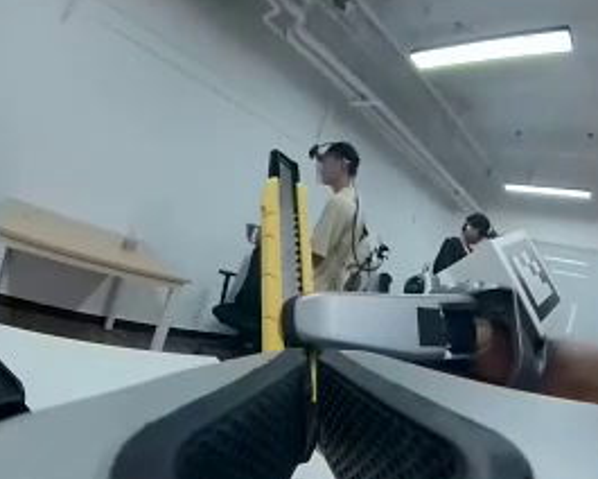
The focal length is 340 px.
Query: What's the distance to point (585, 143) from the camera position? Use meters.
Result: Around 3.64 m.
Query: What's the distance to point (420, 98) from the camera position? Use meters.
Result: Around 3.88 m.
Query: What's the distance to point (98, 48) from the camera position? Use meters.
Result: Around 1.89 m.
